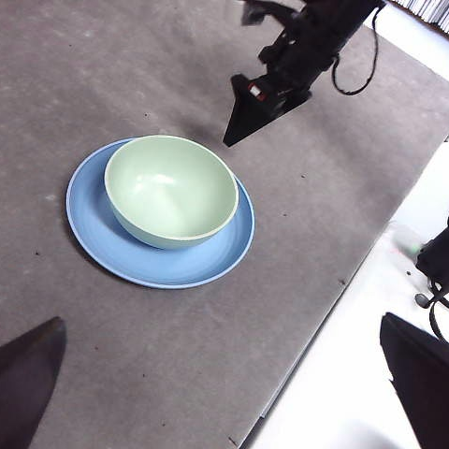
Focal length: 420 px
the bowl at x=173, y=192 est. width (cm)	13.8
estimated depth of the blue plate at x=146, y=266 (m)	0.427
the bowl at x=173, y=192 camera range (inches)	19.2
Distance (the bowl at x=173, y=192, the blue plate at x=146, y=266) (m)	0.101
